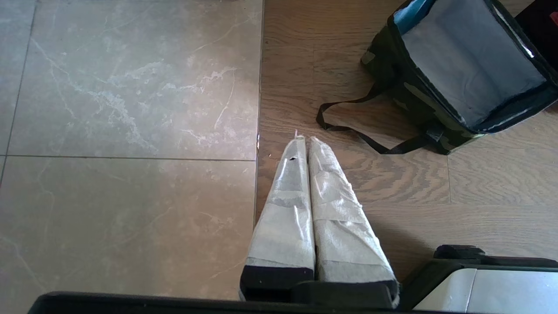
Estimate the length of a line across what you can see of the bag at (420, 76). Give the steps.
True span ~ 26.8 cm
Opposite edges: (382, 28), (471, 141)
Span in pixels = sqrt((471 - 382)**2 + (141 - 28)**2) = 144 px
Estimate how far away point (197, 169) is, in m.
0.66
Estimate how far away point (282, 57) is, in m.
0.71
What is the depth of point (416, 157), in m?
0.65
